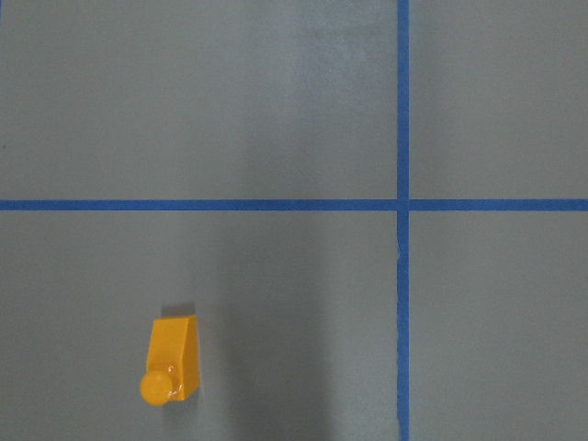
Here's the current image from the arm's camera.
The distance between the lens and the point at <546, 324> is 34 cm.
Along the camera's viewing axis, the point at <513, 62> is 36 cm out.
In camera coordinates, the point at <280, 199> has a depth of 38 cm.
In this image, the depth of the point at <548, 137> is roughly 35 cm.
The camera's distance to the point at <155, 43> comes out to 40 cm.
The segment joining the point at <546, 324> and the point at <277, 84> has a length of 30 cm.
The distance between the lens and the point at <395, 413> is 35 cm.
